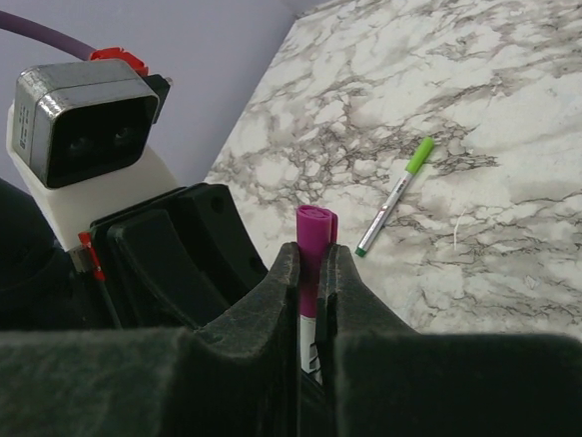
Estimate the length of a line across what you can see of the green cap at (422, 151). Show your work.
Physical size: about 4.2 cm
Opposite edges: (409, 172), (431, 138)
Size in the image = sqrt((431 - 409)^2 + (172 - 138)^2) = 40 px
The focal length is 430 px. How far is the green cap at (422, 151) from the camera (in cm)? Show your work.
Distance = focal length * physical size / size in the image = 430 * 4.2 / 40 = 45.1 cm
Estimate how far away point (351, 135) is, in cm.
55.7
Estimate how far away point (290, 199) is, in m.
0.57
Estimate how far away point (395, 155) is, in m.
0.49
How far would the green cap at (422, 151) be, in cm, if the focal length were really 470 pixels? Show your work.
Distance = focal length * physical size / size in the image = 470 * 4.2 / 40 = 49.4 cm
